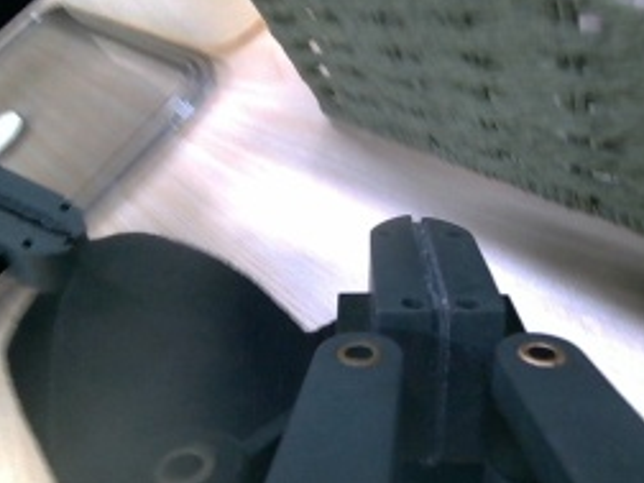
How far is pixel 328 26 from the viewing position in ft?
0.546

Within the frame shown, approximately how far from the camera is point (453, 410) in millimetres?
81

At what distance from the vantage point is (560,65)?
110mm

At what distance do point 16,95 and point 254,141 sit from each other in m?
0.251

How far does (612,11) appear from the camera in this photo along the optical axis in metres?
0.092

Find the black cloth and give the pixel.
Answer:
(144, 356)

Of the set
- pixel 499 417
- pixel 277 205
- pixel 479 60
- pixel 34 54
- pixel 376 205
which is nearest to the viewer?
pixel 499 417

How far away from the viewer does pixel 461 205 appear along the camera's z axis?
0.554 ft

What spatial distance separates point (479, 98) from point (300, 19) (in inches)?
2.68

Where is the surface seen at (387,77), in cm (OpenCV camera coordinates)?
(2.0, -4.9, 16.5)

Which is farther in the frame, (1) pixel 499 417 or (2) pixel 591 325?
(2) pixel 591 325

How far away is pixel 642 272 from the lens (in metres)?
0.131

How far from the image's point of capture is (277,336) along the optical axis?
0.170 m

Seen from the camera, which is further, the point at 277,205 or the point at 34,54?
the point at 34,54

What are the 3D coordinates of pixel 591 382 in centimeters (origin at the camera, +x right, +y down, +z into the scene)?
(3.2, 1.7, 6.3)

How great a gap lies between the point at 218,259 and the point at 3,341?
0.369 feet

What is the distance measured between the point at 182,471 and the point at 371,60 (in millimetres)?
133

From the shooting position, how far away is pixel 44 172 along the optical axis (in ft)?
1.035
